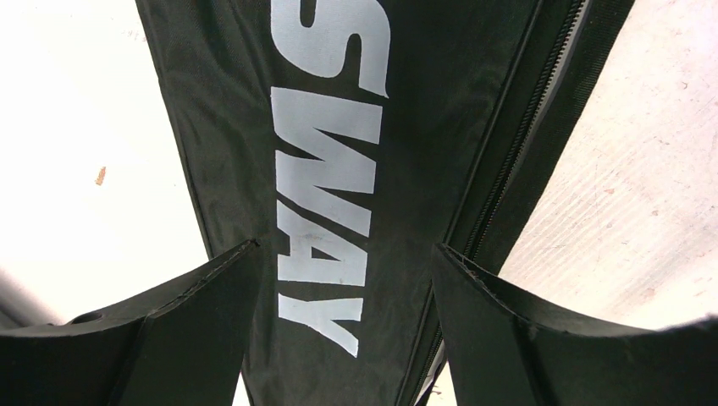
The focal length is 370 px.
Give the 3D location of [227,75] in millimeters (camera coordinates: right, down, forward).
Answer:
(-56, -57, 157)

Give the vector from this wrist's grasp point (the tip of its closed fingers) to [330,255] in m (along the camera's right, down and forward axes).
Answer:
(-0.009, 0.009, 0.047)

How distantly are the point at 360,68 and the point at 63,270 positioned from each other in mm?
211

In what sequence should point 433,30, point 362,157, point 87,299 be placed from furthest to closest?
point 87,299
point 362,157
point 433,30

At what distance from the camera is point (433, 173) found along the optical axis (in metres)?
0.172

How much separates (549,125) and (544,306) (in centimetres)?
10.5

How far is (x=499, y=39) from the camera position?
144 mm

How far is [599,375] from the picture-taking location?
0.163ft

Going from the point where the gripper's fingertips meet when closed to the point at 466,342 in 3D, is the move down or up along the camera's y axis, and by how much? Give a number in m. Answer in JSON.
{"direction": "down", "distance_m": 0.021}

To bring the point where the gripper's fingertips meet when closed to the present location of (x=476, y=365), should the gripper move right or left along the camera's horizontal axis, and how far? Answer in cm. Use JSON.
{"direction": "right", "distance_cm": 3.5}

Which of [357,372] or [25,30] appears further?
[357,372]

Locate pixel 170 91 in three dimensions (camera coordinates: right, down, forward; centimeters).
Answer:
(-8.3, -5.2, 16.3)

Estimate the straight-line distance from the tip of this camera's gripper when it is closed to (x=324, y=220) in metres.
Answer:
0.040

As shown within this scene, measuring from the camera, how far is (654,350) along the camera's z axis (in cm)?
4.1

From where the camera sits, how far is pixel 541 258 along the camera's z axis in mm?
194

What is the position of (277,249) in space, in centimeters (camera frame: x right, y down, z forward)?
(-4.3, 2.3, 19.7)

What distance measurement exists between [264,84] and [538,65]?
0.114m

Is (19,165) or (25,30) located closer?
(25,30)

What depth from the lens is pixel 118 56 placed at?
0.521 feet

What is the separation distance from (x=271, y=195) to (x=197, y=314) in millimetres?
94

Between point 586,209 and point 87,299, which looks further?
point 87,299

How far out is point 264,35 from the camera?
149mm

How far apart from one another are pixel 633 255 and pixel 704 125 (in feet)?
0.225

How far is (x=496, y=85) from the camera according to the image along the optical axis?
15.2 centimetres

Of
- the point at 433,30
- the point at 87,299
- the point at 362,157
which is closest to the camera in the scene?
the point at 433,30

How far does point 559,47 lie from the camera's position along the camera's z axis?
5.67 inches

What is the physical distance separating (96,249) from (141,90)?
0.103 m
